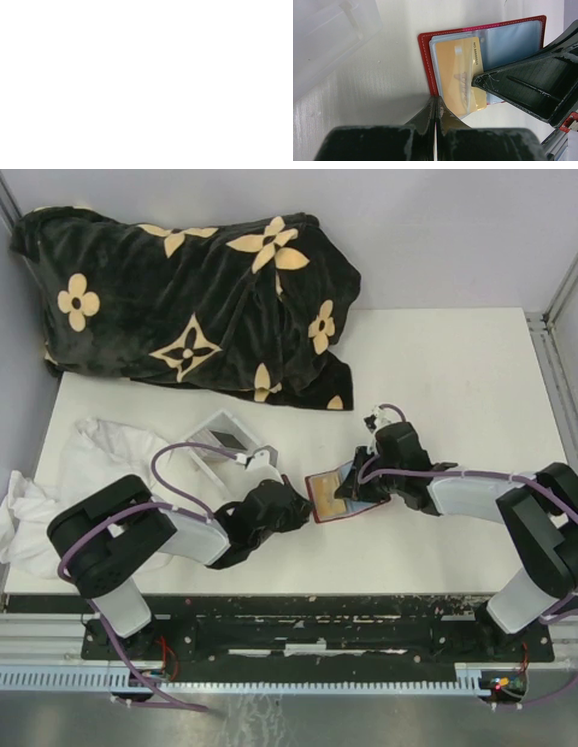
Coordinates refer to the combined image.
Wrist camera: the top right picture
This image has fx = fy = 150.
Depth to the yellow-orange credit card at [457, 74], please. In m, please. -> 0.151 m
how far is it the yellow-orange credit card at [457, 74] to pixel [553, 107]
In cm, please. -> 9.4 cm
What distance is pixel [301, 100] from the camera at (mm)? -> 88 mm
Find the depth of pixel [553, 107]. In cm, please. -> 13.4 cm
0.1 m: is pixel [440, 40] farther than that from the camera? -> yes
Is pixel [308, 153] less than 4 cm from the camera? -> no
